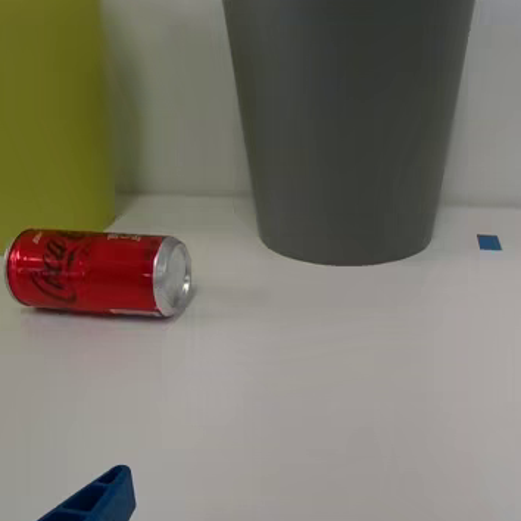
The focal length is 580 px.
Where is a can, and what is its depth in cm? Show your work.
Pixel: (89, 273)
Opposite edges: (95, 312), (99, 232)
Span in the image = sqrt((99 - 95)**2 + (312 - 232)**2) = 80 px
True span ~ 5.1 cm
Distance from the camera = focal length * true span / span in the image = 580 * 5.1 / 80 = 37.0 cm
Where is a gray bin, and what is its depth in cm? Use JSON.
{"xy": [349, 77], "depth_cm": 39.0}
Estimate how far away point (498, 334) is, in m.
0.37
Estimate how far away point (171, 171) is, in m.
0.62
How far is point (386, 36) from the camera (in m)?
0.38
